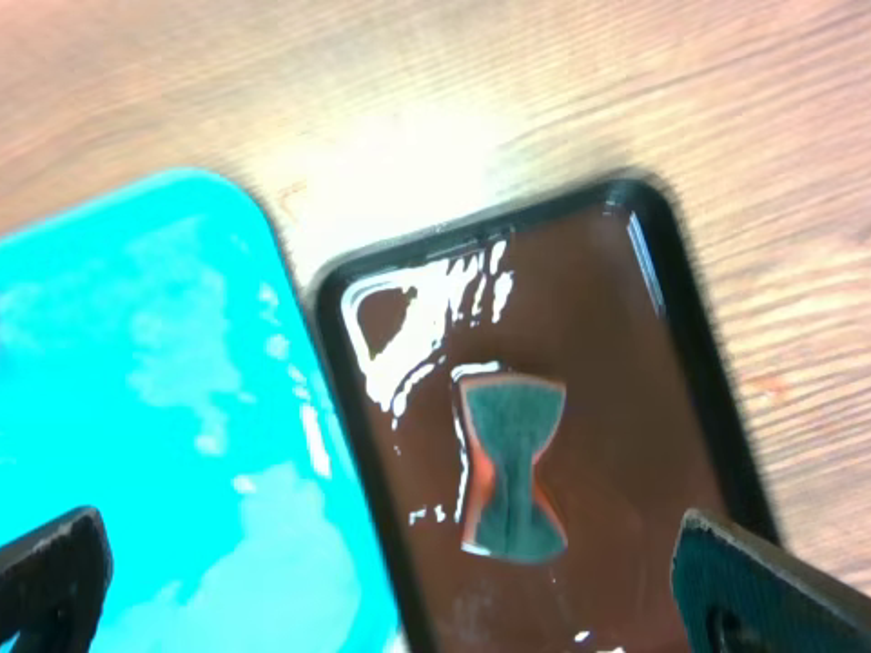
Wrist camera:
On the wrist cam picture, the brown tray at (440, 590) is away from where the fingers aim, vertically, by 0.196 meters down.
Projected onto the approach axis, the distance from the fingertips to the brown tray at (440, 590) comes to 0.161 meters.
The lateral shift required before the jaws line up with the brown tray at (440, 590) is 0.027 meters to the right.
